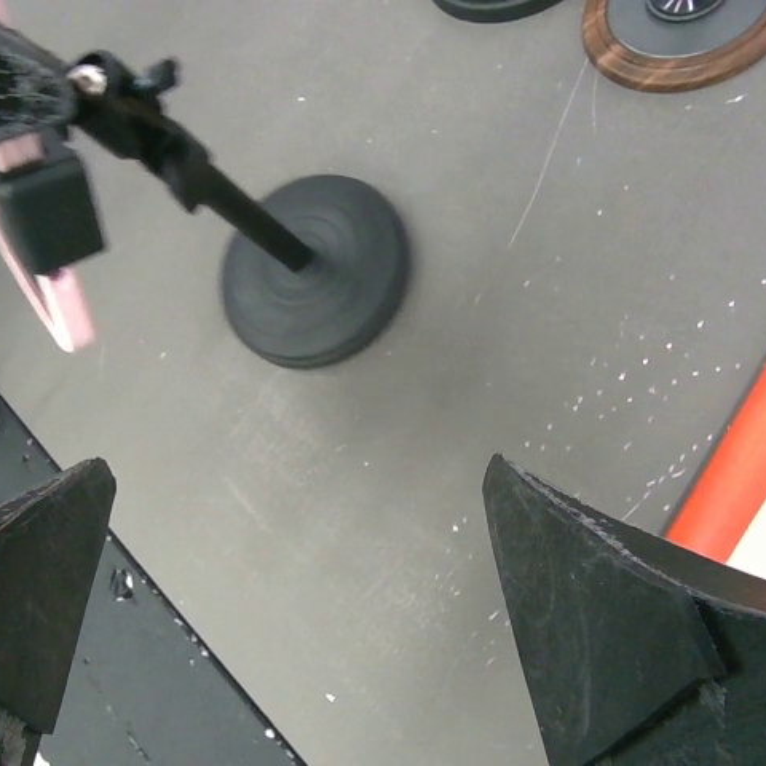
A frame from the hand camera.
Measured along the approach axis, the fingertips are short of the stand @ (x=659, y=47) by 23.8 cm.
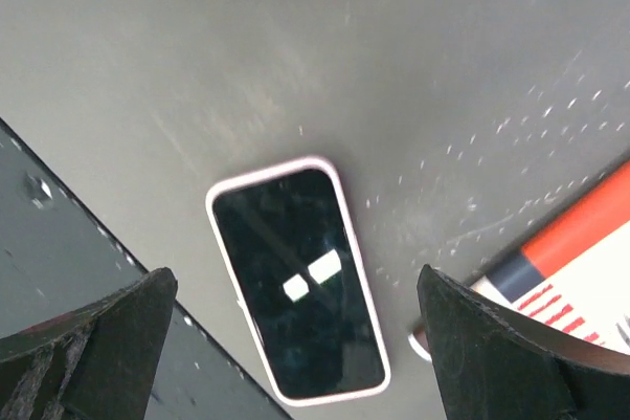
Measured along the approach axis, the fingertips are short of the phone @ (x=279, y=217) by 6.7 cm.
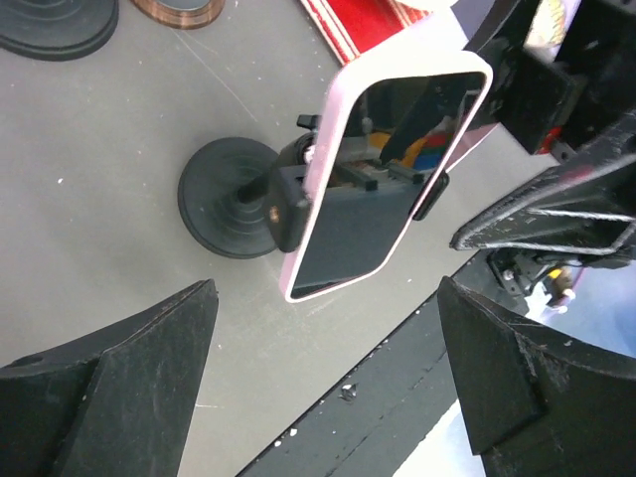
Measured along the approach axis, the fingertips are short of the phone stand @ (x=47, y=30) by 22.7 cm.
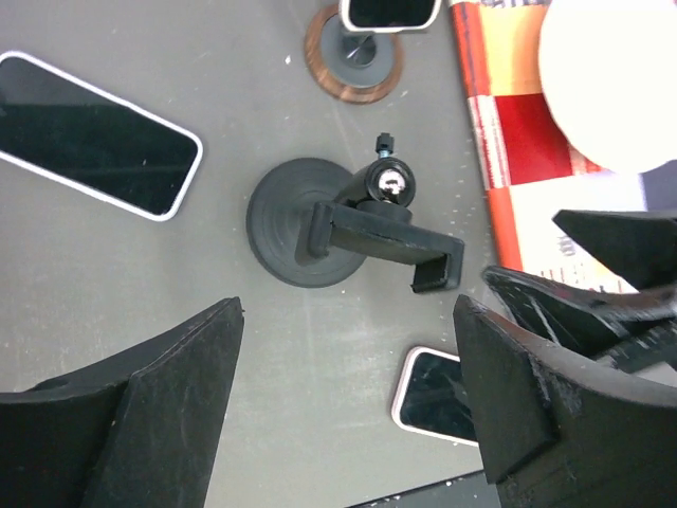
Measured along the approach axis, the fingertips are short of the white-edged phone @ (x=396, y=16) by 25.1 cm.
